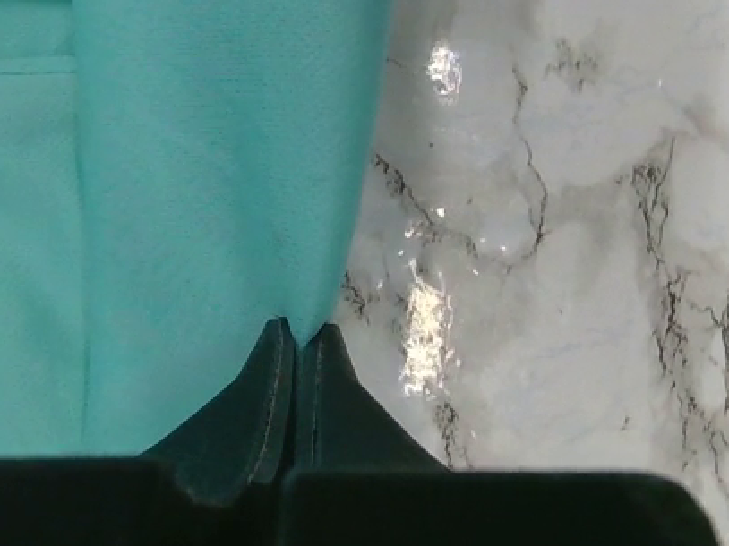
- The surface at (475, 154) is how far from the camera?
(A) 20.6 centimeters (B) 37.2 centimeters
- A
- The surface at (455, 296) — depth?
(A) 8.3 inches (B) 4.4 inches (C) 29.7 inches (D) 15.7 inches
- A
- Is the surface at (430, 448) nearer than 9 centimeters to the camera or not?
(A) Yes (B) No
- B
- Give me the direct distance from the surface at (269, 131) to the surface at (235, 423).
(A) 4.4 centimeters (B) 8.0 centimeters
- B
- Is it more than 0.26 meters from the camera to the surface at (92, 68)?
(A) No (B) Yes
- A
